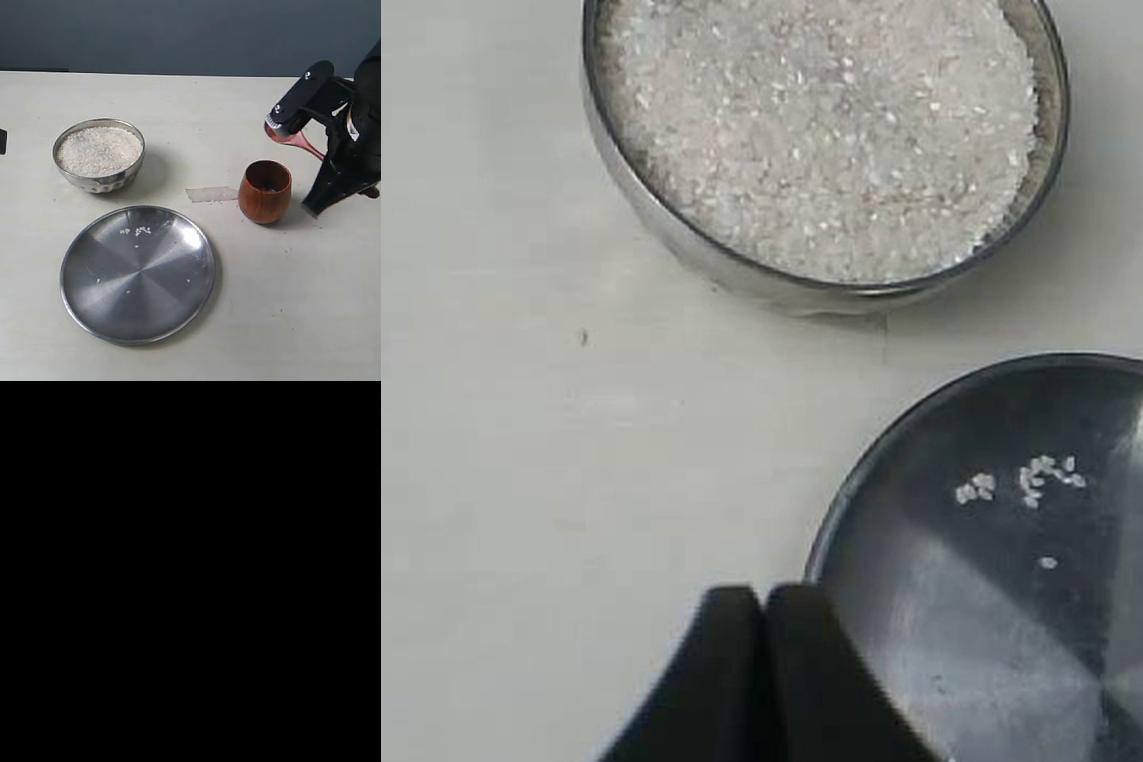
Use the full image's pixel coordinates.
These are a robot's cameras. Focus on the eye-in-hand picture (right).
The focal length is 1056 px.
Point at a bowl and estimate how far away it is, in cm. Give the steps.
Pixel: (629, 143)
Edges: (590, 115), (1066, 115)
Size in pixels = 1066 - 590 = 476 px
Physical size: about 13.5 cm
Distance from the camera = focal length * physical size / size in pixels = 1056 * 13.5 / 476 = 29.9 cm
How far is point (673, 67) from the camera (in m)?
0.284
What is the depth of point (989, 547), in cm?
32.7
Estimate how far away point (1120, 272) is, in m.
0.368
